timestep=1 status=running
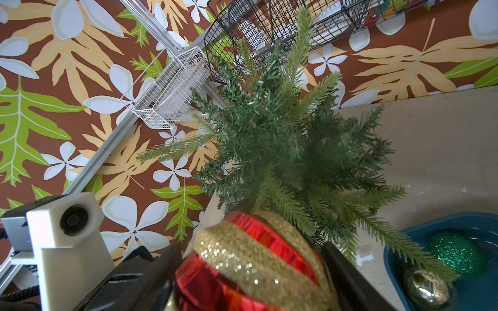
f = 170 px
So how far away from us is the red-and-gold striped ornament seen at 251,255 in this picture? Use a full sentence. In this image, the depth of the red-and-gold striped ornament seen at 251,255 is roughly 0.066 m.
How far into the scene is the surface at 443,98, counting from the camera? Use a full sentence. The distance between the camera and the surface at 443,98 comes out to 0.401 m.
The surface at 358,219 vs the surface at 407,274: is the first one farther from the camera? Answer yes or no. No
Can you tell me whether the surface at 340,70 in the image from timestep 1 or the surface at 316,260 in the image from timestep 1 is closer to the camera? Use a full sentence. Of the surface at 340,70 in the image from timestep 1 and the surface at 316,260 in the image from timestep 1, the one in front from the camera's view is the surface at 316,260 in the image from timestep 1.
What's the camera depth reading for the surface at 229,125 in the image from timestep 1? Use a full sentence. Along the camera's viewing axis, the surface at 229,125 in the image from timestep 1 is 0.158 m out.
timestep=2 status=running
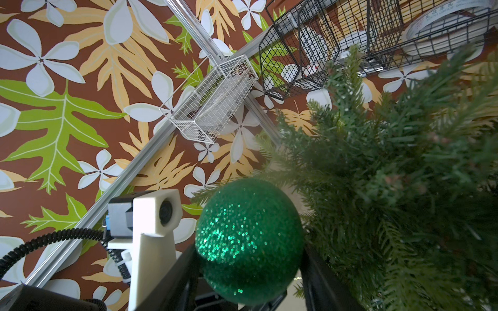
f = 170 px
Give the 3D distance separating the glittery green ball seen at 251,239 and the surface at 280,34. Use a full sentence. The straight-line distance between the glittery green ball seen at 251,239 and the surface at 280,34 is 0.477 m.
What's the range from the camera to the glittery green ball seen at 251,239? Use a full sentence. The camera depth at the glittery green ball seen at 251,239 is 0.077 m.
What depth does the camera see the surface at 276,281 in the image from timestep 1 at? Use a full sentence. Seen from the camera, the surface at 276,281 in the image from timestep 1 lies at a depth of 0.061 m.
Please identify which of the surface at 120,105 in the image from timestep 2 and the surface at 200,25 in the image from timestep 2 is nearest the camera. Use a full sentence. Depth-wise, of the surface at 120,105 in the image from timestep 2 and the surface at 200,25 in the image from timestep 2, the nearer is the surface at 120,105 in the image from timestep 2.
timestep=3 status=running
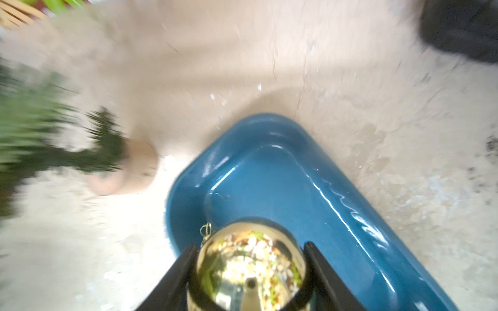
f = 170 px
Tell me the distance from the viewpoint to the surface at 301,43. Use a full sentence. Relative to the camera, the surface at 301,43 sits at a depth of 0.240 m.
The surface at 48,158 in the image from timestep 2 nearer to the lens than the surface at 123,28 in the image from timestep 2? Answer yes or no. Yes
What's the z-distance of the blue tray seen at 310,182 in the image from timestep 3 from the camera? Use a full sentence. Along the camera's viewing axis, the blue tray seen at 310,182 in the image from timestep 3 is 0.207 m out.
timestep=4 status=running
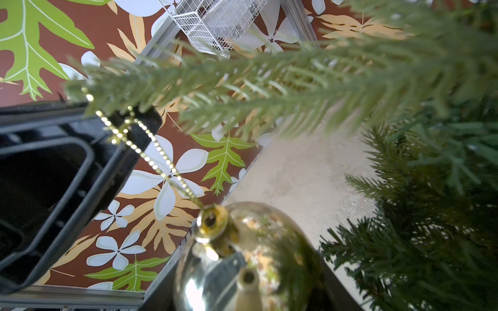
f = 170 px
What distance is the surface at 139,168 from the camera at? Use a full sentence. The range from the camera to the surface at 139,168 is 0.494 m.
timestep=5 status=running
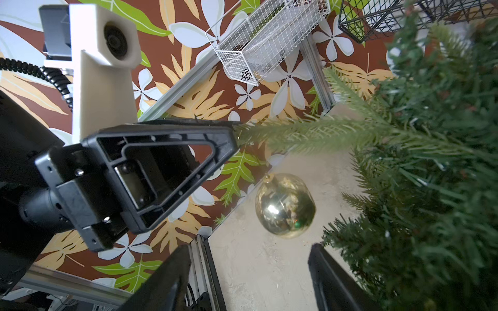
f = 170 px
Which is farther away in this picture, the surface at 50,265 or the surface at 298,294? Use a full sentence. Between the surface at 50,265 and the surface at 298,294, the greater distance from the camera belongs to the surface at 50,265.
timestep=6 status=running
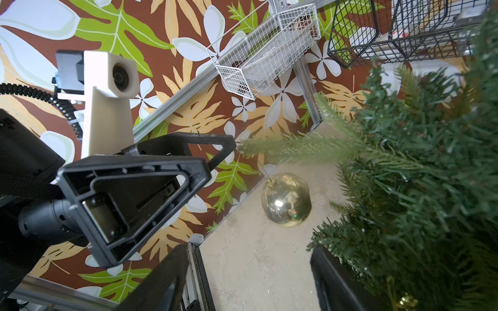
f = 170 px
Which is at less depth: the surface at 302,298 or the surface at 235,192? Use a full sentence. Of the surface at 302,298 and the surface at 235,192, the lower depth value goes to the surface at 302,298.
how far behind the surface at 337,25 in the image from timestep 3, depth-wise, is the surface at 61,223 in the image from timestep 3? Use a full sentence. The depth gap between the surface at 337,25 in the image from timestep 3 and the farther surface at 61,223 in the image from timestep 3 is 0.060 m.
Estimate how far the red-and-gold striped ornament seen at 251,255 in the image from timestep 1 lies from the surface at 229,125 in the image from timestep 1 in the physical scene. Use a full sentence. The direct distance between the surface at 229,125 in the image from timestep 1 and the red-and-gold striped ornament seen at 251,255 in the image from timestep 1 works out to 0.112 m.
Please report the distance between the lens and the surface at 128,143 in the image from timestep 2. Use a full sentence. The estimated depth of the surface at 128,143 in the image from timestep 2 from the camera is 0.495 m.
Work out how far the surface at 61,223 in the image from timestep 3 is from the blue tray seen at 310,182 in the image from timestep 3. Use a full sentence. The blue tray seen at 310,182 in the image from timestep 3 lies at a distance from the surface at 61,223 in the image from timestep 3 of about 0.404 m.
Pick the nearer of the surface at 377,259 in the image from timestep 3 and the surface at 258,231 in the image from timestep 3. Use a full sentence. Looking at the surface at 377,259 in the image from timestep 3 and the surface at 258,231 in the image from timestep 3, the camera sits closer to the surface at 258,231 in the image from timestep 3.
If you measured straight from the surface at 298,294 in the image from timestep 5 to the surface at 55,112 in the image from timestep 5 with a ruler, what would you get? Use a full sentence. As the crow flies, the surface at 298,294 in the image from timestep 5 to the surface at 55,112 in the image from timestep 5 is 0.663 m.
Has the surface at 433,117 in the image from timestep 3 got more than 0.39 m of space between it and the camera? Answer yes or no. No
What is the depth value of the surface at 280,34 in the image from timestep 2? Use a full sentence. Looking through the camera, the surface at 280,34 in the image from timestep 2 is about 0.430 m away.
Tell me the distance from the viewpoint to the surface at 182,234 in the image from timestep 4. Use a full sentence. The surface at 182,234 in the image from timestep 4 lies at roughly 0.654 m from the camera.
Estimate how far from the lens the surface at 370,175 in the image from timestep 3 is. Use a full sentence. The depth of the surface at 370,175 in the image from timestep 3 is 0.197 m.
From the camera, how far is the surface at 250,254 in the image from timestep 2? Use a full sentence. The surface at 250,254 in the image from timestep 2 lies at roughly 0.076 m from the camera.
